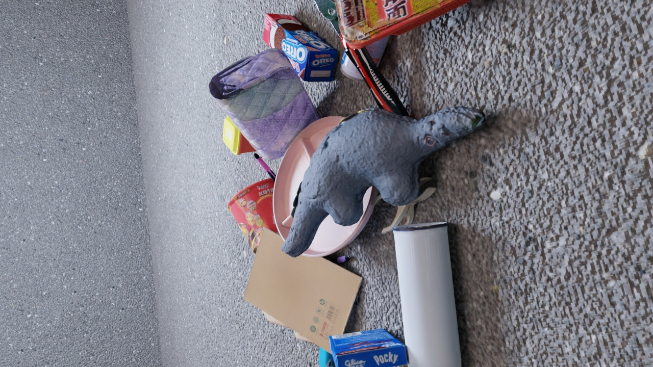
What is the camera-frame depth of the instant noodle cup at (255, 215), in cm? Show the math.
Edges: (249, 185), (276, 232)
Actual size across the line of sight ≈ 10.7 cm
Size in the image = sqrt((276 - 249)^2 + (232 - 185)^2) = 54 px
Focal length ≈ 470 px
Depth = focal length * actual size / size in the image = 470 * 10.7 / 54 = 93.1 cm
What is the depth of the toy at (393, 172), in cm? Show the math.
Edges: (293, 207), (485, 116)
Actual size across the line of sight ≈ 28.0 cm
Size in the image = sqrt((485 - 293)^2 + (207 - 116)^2) = 212 px
Depth = focal length * actual size / size in the image = 470 * 28.0 / 212 = 62.1 cm
